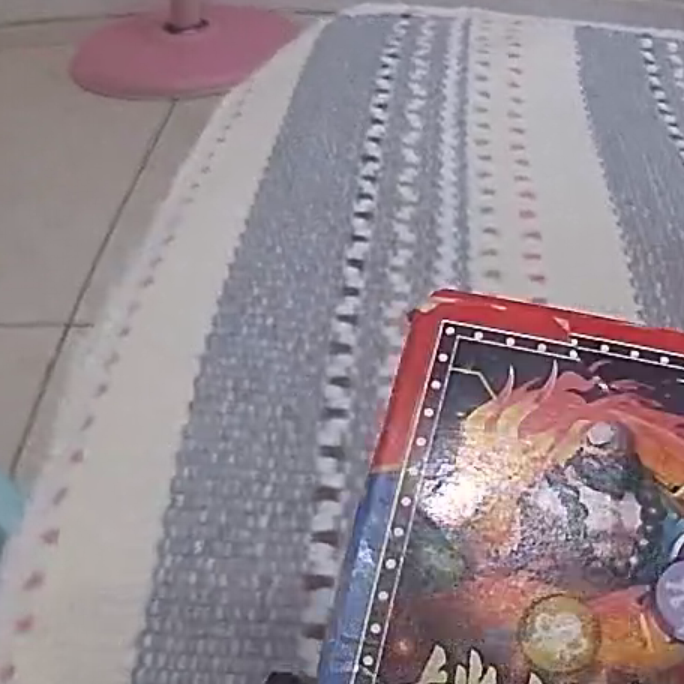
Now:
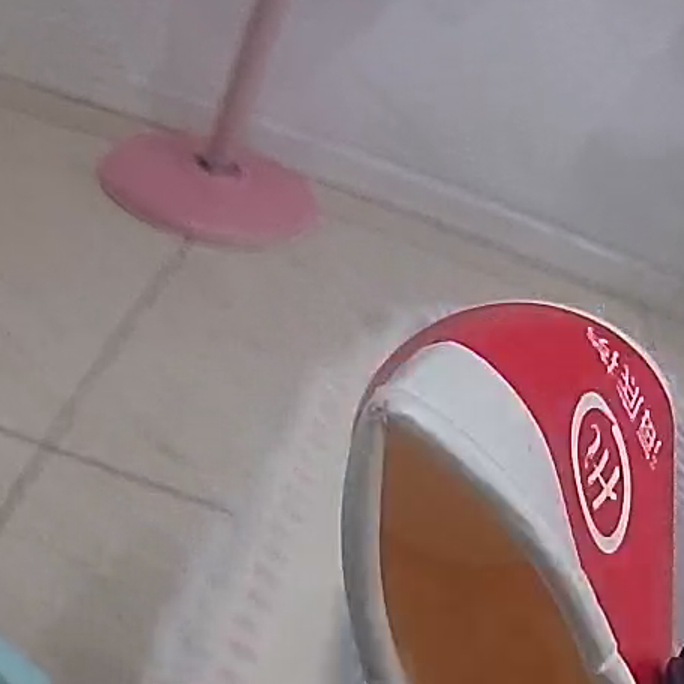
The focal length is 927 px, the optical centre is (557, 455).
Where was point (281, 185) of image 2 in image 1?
[254, 23]
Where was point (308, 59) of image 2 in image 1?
out of view
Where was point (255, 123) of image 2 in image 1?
out of view
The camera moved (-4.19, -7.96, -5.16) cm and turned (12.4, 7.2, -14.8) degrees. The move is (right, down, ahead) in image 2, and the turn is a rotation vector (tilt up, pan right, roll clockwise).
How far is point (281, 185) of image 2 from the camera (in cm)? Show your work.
Same point in image 1: (254, 23)
Lens distortion: too large to triangulate
Depth by eye ≈ 143.6 cm
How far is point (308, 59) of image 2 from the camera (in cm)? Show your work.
Same point in image 1: out of view, so can't triangulate
Depth by eye ≈ 147.0 cm
